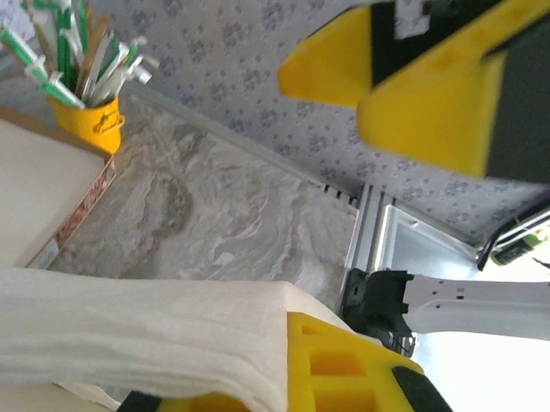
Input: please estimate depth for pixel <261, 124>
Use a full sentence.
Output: Pixel <261, 124> sits 722mm from the camera.
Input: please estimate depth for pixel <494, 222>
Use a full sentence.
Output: Pixel <494, 222> sits 716mm from the camera.
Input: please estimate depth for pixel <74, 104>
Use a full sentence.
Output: Pixel <74, 104> sits 453mm from the camera.
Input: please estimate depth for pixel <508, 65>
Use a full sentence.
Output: Pixel <508, 65> sits 84mm from the camera.
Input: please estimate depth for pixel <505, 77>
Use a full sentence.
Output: Pixel <505, 77> sits 85mm from the camera.
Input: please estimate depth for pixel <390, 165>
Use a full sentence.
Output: Pixel <390, 165> sits 692mm from the camera.
